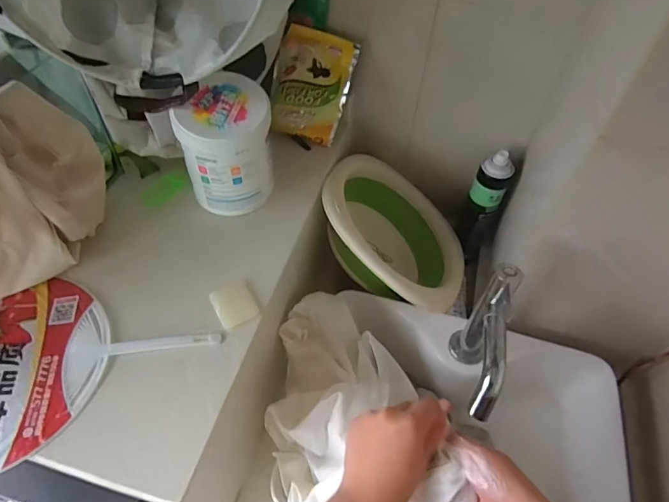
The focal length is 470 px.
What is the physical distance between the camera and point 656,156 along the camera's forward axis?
435mm

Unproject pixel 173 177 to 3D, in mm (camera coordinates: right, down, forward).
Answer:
(-224, -104, 647)

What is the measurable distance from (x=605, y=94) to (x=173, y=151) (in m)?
0.483

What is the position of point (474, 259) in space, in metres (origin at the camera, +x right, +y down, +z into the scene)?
(0.234, 0.014, 0.787)

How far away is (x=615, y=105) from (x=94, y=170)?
551mm

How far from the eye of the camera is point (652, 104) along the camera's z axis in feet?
1.344

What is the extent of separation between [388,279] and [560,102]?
30.7 cm

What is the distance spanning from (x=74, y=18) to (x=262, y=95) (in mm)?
211

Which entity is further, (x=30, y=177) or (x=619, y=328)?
(x=619, y=328)

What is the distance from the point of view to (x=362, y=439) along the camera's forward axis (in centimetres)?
39.4

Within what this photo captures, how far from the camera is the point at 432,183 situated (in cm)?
77.6

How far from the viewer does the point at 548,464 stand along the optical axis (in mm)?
614

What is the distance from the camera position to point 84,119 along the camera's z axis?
0.587m

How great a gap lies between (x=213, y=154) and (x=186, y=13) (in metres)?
0.164

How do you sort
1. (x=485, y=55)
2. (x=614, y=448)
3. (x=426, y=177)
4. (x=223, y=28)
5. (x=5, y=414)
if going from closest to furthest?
(x=5, y=414) < (x=223, y=28) < (x=614, y=448) < (x=485, y=55) < (x=426, y=177)

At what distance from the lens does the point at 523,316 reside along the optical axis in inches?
25.81

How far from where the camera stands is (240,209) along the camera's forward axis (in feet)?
1.977

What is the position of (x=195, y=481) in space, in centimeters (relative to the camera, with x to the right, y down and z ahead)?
(-17.5, 28.8, 59.1)

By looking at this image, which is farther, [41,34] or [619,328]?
[619,328]

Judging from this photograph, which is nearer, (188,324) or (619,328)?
(188,324)

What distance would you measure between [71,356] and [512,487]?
0.430 meters

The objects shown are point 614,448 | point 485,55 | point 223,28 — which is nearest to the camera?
point 223,28

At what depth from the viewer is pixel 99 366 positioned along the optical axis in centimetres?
47.4
